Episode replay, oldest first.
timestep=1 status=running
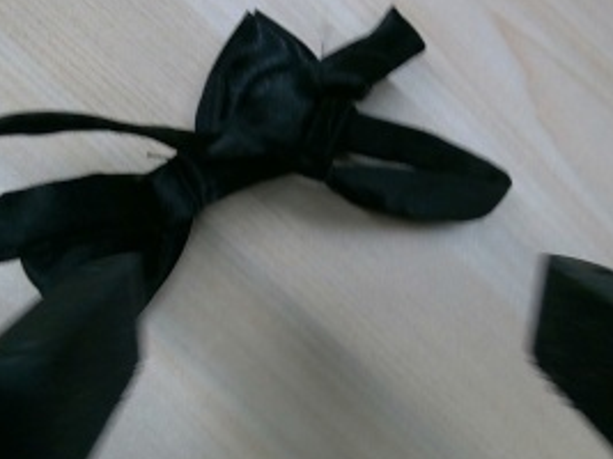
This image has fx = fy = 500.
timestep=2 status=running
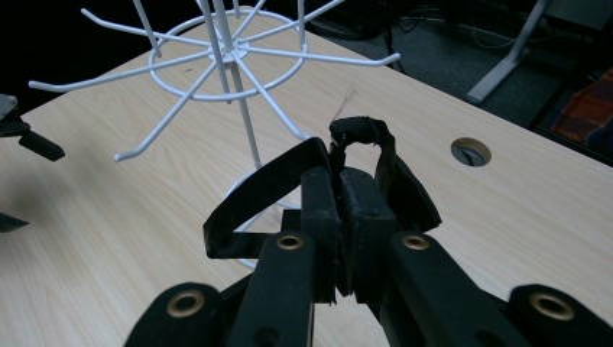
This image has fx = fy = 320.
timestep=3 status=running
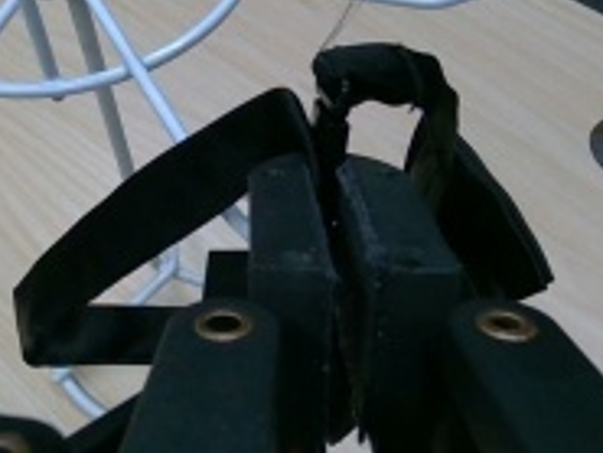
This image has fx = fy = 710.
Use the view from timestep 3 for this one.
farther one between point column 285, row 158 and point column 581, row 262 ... Point column 581, row 262
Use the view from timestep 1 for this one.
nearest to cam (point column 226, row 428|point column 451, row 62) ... Point column 226, row 428
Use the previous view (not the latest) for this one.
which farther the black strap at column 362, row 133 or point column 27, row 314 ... Point column 27, row 314
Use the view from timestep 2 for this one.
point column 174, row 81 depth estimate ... 0.516m
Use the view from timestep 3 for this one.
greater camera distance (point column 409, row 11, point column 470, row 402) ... Point column 409, row 11
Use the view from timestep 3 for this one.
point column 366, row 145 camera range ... 0.393m
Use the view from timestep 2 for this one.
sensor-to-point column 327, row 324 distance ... 0.287m
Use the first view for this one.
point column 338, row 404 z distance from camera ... 0.146m
